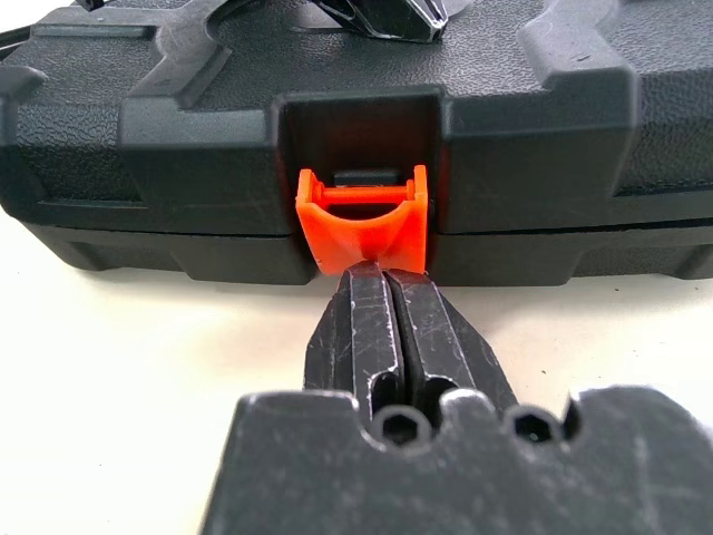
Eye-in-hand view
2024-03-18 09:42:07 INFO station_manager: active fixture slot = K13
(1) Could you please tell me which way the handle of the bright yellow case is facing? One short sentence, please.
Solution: The case is actually black, not bright yellow.
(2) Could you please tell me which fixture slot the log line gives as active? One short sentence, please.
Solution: The active fixture slot is K13.
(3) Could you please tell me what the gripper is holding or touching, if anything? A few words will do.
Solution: The case's orange latch
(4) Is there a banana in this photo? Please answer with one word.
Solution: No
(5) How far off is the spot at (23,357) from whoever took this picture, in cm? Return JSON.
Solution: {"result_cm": 13.0}
